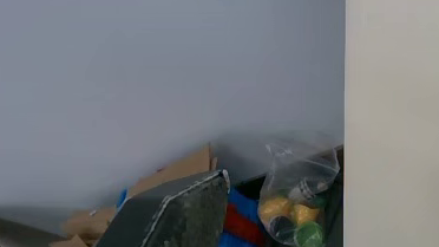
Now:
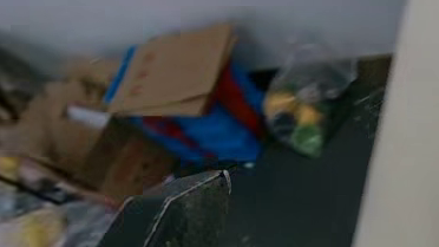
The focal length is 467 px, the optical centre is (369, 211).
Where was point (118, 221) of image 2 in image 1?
on the gripper
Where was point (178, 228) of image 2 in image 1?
on the gripper
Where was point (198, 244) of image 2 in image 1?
on the gripper
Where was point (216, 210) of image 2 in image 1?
on the gripper
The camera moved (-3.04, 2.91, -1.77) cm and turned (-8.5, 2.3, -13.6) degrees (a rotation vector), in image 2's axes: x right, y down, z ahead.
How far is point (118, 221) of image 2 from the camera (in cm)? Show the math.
Match in image 1: it moves with the camera, so can't triangulate
Estimated depth ≈ 6.9 cm
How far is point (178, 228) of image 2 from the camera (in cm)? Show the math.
Match in image 1: it moves with the camera, so can't triangulate
Estimated depth ≈ 7.3 cm
